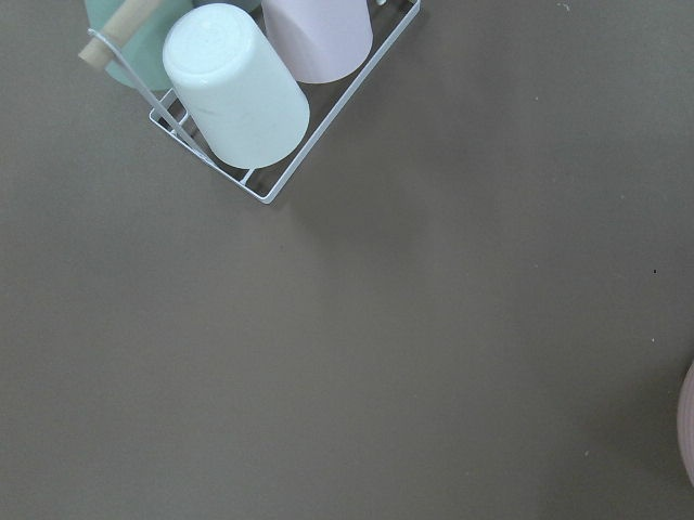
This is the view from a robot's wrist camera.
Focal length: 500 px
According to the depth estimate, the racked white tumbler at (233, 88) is 28.1 centimeters from the camera.
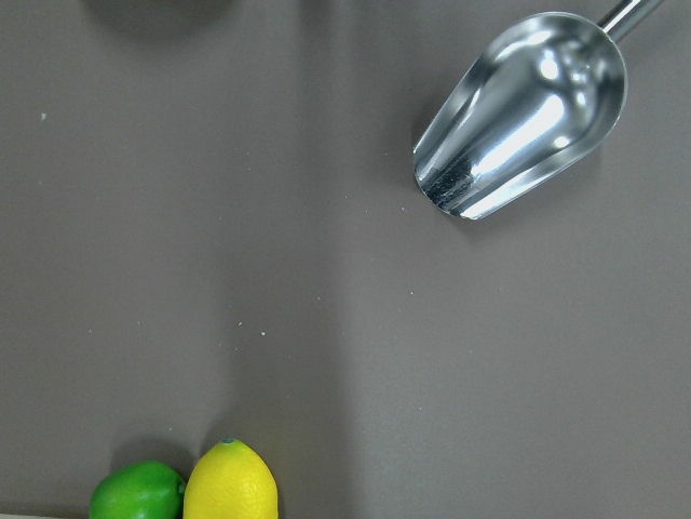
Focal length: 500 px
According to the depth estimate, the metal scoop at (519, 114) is 33.8 centimeters from the camera.
